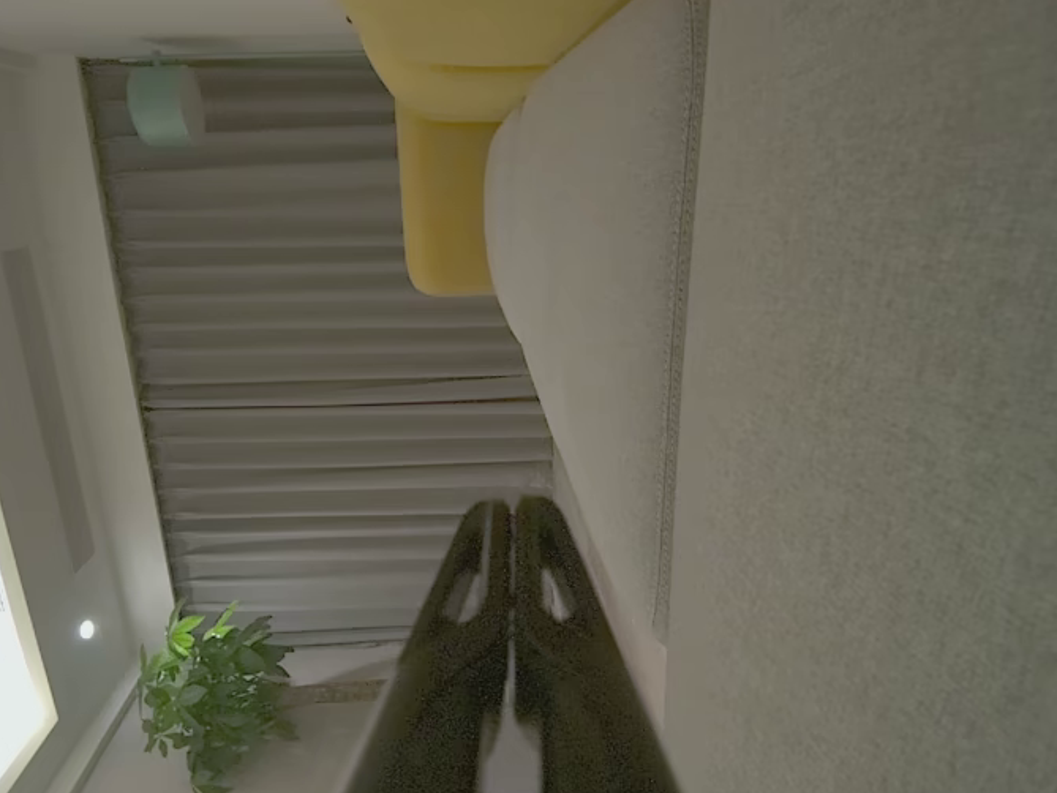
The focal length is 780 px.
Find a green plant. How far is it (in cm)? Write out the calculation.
Location: (212, 689)
Edges: (143, 706), (282, 703)
Size in pixels = √((282 - 143)² + (706 - 703)²) = 139 px
Real size ≈ 59.5 cm
Depth = focal length · real size / size in pixels = 780 · 59.5 / 139 = 333.9 cm
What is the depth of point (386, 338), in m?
3.73
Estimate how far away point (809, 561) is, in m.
0.24
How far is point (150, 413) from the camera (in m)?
3.81
